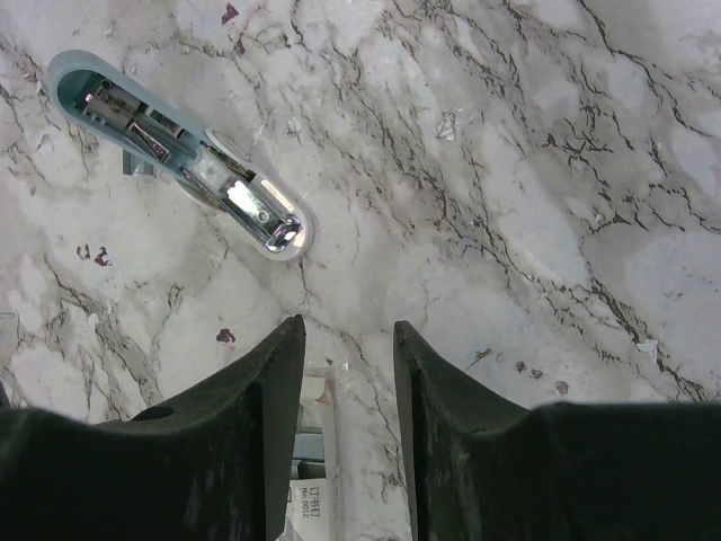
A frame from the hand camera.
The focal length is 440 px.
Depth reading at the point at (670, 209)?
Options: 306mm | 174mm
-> 174mm
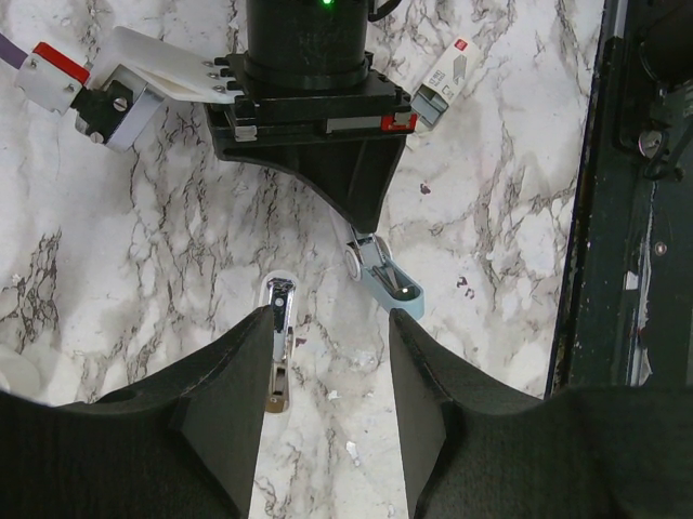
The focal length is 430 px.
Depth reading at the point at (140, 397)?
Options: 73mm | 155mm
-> 73mm
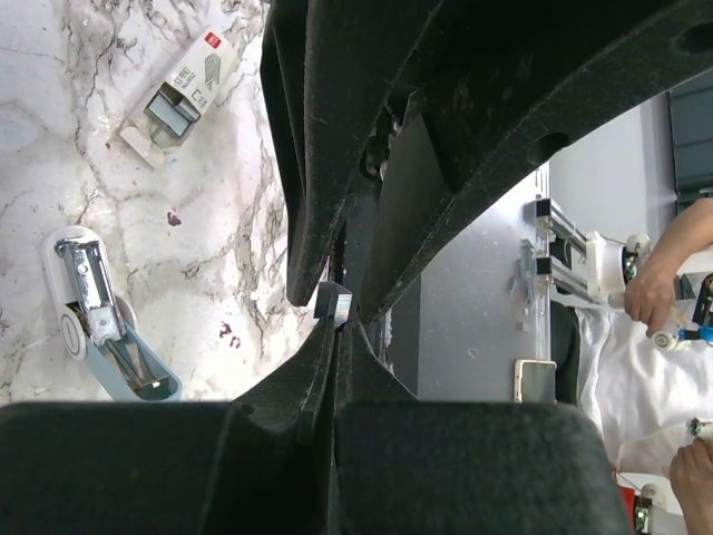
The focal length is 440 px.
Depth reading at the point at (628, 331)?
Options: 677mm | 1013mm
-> 1013mm
